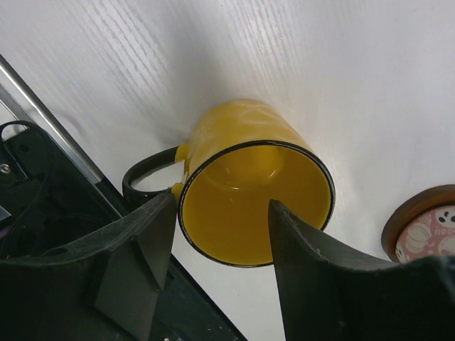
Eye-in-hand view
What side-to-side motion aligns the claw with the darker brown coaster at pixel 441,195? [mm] Right by 206 mm.
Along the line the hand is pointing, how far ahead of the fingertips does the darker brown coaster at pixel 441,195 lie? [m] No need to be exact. 0.07 m.
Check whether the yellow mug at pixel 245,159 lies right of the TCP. Yes.
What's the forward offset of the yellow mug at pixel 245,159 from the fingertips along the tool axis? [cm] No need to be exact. 7 cm.
